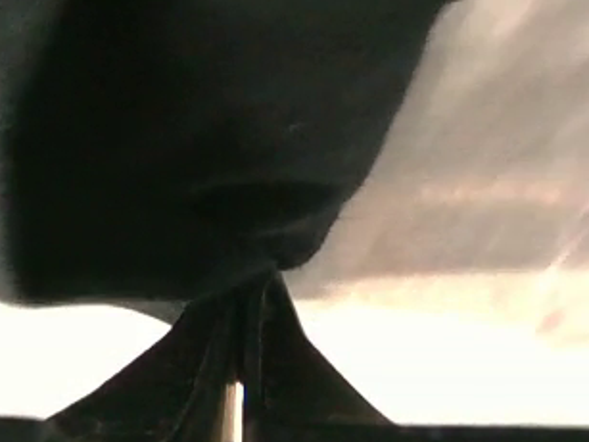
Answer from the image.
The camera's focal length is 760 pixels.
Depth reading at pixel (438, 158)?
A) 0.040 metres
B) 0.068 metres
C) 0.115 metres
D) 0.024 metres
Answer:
C
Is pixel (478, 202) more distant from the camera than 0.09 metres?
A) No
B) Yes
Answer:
B
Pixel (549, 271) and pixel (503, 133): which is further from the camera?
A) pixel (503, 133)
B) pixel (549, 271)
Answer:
B
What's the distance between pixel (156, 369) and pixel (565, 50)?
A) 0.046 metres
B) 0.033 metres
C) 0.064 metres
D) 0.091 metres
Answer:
C
